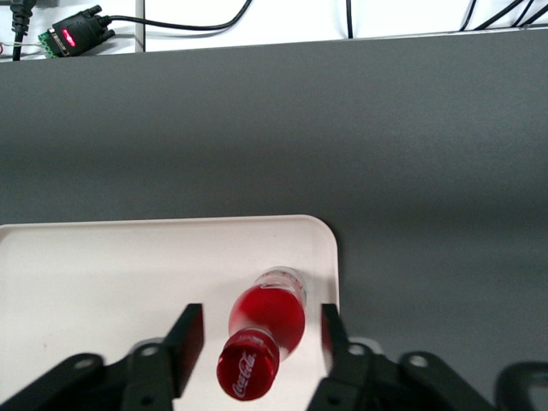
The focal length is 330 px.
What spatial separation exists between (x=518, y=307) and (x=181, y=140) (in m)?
0.372

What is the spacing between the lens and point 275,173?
0.337m

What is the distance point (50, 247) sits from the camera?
1.146ft

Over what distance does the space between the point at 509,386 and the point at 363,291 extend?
0.160m

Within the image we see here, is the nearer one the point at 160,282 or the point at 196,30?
the point at 160,282

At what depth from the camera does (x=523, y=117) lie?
323 millimetres

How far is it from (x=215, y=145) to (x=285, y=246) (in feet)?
0.414

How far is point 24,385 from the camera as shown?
0.341m

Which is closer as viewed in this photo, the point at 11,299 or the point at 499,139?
the point at 499,139

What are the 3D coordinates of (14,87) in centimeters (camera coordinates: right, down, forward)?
(-29.4, -13.2, 36.4)

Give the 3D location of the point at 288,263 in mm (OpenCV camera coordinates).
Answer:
(10, 57, 330)

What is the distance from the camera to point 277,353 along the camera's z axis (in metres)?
0.158

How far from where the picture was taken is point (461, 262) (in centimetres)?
31.8

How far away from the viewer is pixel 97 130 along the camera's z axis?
0.354m

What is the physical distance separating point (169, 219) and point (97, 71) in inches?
7.23

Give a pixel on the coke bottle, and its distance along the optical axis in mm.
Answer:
(266, 330), 173 mm

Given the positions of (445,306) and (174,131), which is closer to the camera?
(445,306)

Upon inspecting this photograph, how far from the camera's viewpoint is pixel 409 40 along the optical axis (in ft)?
1.100
